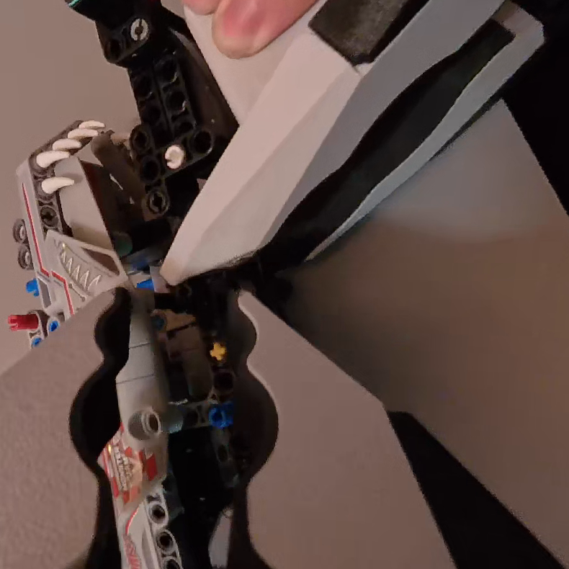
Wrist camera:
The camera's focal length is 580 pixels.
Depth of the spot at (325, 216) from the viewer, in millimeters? It's roughly 181mm from the lens.
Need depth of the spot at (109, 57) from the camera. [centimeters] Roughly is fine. The depth is 15cm.
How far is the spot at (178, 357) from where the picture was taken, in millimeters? It's 150mm away.
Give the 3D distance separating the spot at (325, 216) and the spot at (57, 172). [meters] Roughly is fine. I get 0.08m.
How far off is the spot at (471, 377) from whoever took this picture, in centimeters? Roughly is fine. The spot at (471, 377) sits about 19cm away.
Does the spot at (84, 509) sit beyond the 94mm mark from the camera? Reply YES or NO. NO.
